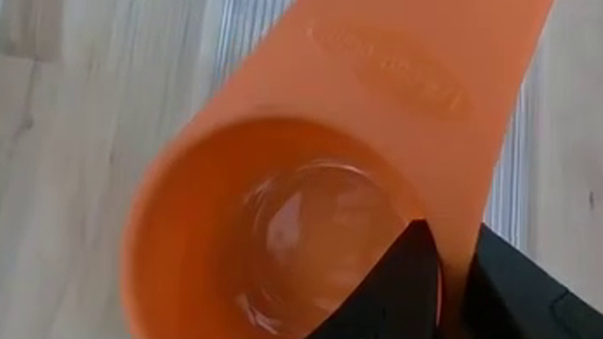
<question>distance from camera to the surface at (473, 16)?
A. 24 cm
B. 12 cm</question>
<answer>B</answer>
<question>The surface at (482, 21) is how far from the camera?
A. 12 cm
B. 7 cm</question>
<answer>A</answer>
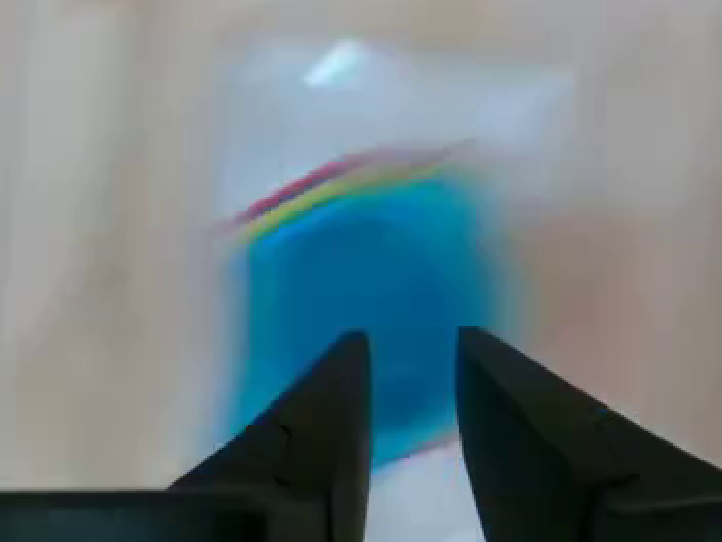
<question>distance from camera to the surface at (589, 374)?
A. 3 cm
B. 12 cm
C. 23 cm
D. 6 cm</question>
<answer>C</answer>
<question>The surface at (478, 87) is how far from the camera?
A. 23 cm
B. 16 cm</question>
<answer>A</answer>
